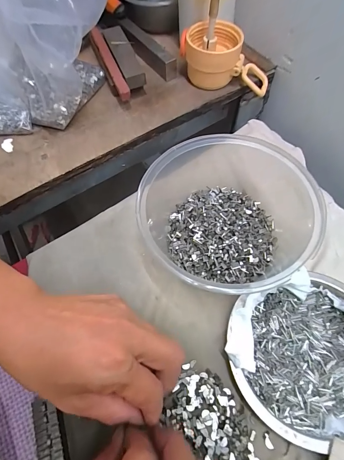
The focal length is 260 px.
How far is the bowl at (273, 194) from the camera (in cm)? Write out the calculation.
Opposite edges: (136, 214), (326, 214)
Real span ≈ 16.8 cm
Span in the image = 326 − 136 = 190 px
Depth = focal length × real span / span in the image = 260 × 16.8 / 190 = 23.0 cm
